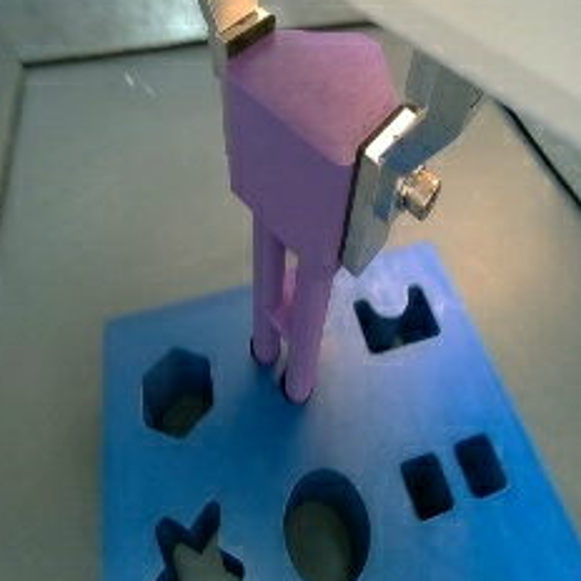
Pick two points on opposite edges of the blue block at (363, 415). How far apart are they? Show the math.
Physical size: about 23.0 cm
Edges: (106, 415), (517, 415)
Size in pixels = 517 - 106 = 411 px
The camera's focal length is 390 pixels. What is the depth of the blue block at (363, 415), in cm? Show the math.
Depth = focal length * physical size / size in pixels = 390 * 23.0 / 411 = 21.8 cm
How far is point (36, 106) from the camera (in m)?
0.416
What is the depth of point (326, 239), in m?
0.147
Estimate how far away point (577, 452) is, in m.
0.264
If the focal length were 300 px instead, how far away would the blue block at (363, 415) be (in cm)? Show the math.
Depth = focal length * physical size / size in pixels = 300 * 23.0 / 411 = 16.8 cm
